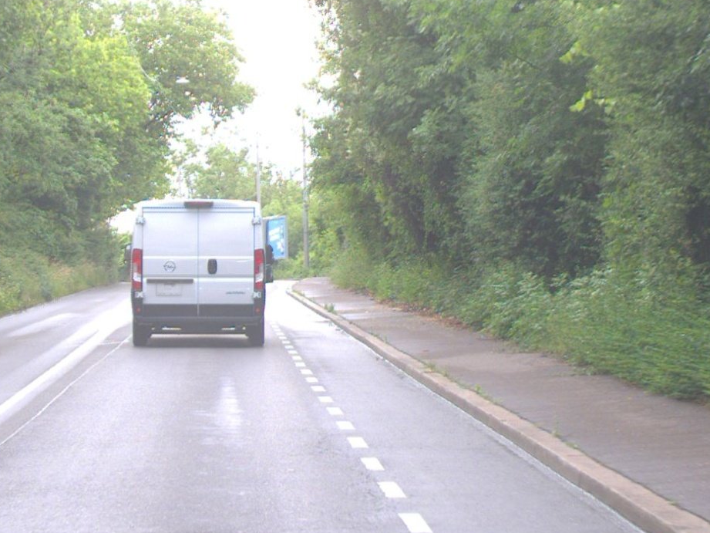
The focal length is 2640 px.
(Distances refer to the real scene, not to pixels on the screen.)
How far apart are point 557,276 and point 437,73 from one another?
10.5 m

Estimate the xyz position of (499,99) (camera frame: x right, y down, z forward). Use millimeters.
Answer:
(2386, -2715, 43582)

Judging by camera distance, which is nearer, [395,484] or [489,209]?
[395,484]

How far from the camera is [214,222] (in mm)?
39055

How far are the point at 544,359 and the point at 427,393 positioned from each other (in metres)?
3.62

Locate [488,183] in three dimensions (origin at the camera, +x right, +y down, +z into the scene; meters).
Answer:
(2.20, -1.37, 43.86)

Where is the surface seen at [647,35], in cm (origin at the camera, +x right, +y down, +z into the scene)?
(276, -217, 2514)

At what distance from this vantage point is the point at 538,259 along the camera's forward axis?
134ft

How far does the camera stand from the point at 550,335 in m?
34.3

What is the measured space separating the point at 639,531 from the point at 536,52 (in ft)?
71.1

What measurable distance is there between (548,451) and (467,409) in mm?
5088

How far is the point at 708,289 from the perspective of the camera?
26084mm

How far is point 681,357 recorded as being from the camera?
2208 centimetres

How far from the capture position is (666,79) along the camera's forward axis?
25.6 m

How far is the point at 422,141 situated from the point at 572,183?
997cm

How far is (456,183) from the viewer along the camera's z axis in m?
48.5

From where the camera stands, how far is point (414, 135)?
48.6 metres

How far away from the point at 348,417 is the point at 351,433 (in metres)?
2.01

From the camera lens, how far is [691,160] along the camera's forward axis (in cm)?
2602
